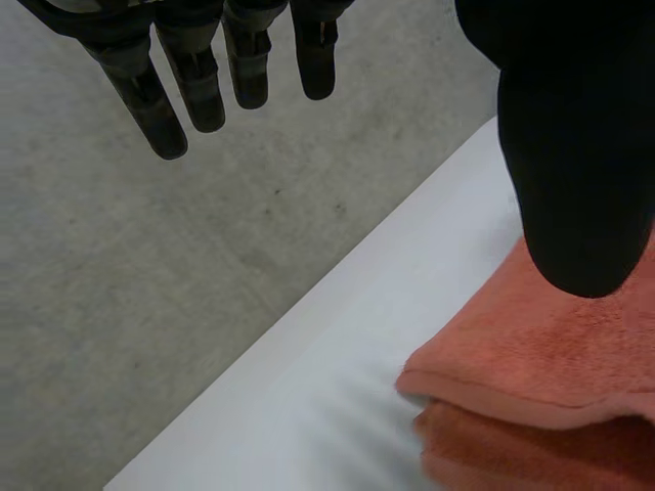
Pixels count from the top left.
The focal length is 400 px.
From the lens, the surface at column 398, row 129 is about 80.8 centimeters away.
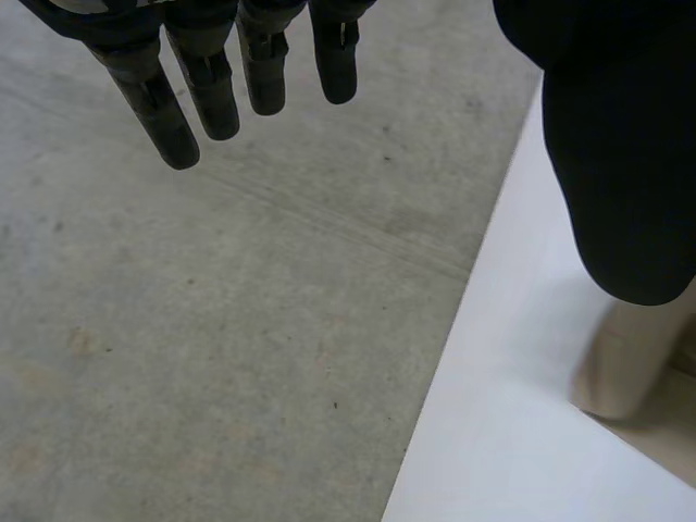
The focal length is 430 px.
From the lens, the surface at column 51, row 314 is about 49.9 centimeters away.
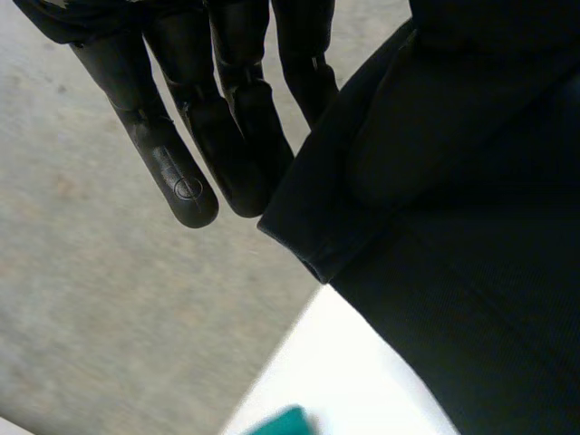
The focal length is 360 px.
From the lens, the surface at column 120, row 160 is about 52.8 centimeters away.
